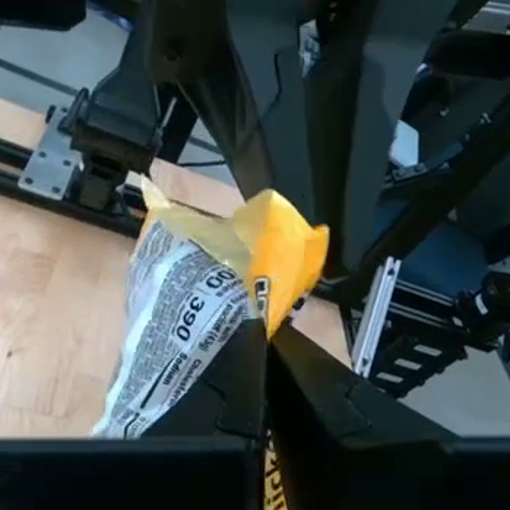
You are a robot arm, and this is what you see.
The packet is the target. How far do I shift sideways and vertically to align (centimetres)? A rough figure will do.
left: 1 centimetre; up: 1 centimetre
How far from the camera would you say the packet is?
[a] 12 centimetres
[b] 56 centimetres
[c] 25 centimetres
a
